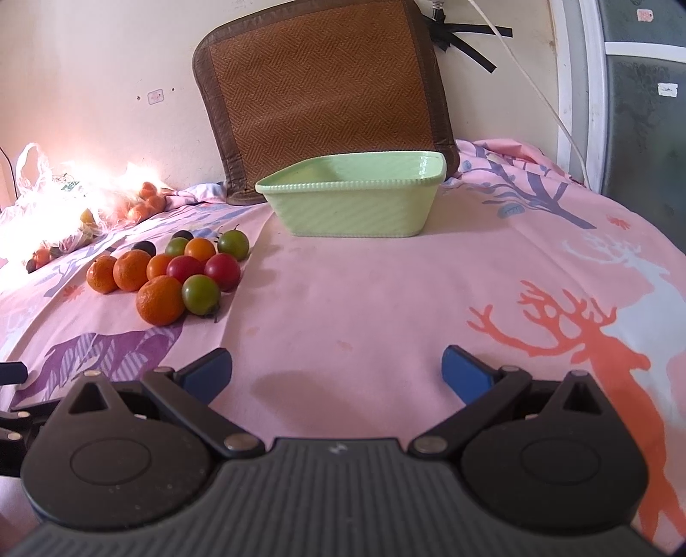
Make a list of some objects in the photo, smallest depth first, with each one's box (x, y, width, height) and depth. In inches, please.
- orange fruit: [136, 276, 49, 50], 7.5 in
- green tomato: [182, 275, 39, 41], 7.7 in
- red tomato: [205, 253, 36, 38], 8.7 in
- red tomato: [166, 255, 38, 29], 8.7 in
- orange fruit: [146, 254, 26, 26], 9.1 in
- orange fruit: [113, 249, 38, 43], 9.3 in
- light green plastic basket: [256, 151, 190, 86], 9.3 in
- orange fruit: [86, 255, 32, 39], 9.4 in
- orange fruit: [184, 238, 32, 26], 9.8 in
- green tomato: [217, 229, 33, 32], 10.2 in
- green tomato: [165, 237, 24, 21], 10.3 in
- black round fruit: [132, 240, 24, 17], 11.4 in
- orange fruit: [127, 202, 25, 22], 18.4 in
- orange fruit: [138, 181, 20, 19], 19.6 in
- orange fruit: [146, 195, 20, 20], 19.7 in

